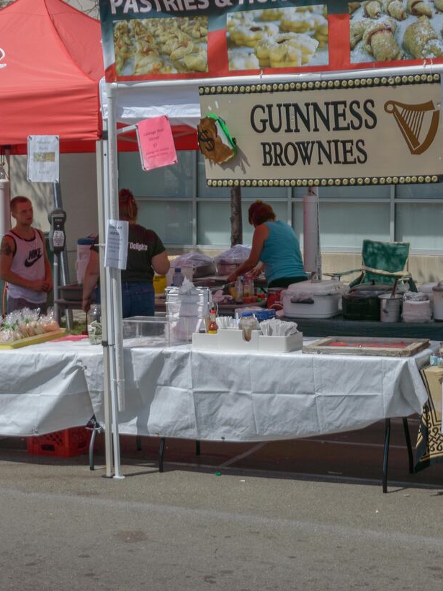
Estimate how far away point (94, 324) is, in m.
7.453
